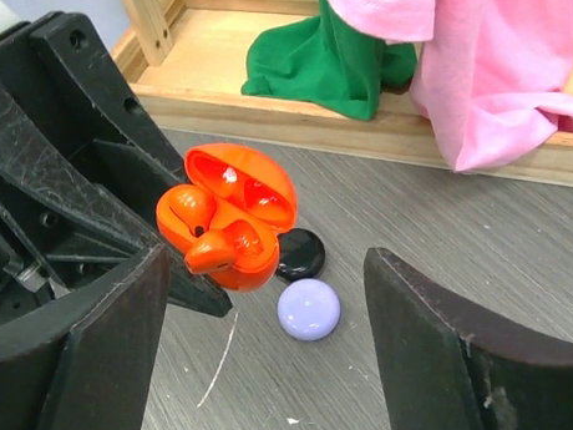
**Question:** How far off is point (46, 109) from whoever took this picture (inches)? Return JSON.
**Answer:** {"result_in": 7.5}

**Question:** How far off is point (341, 26) from whoever took this picture (inches)? Return JSON.
**Answer:** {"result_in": 14.5}

**Question:** How far off is point (512, 296) from whoever took this picture (inches)? Return JSON.
**Answer:** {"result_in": 15.4}

**Question:** How far off is point (209, 5) from whoever took this picture (inches)? Return JSON.
**Answer:** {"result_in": 25.7}

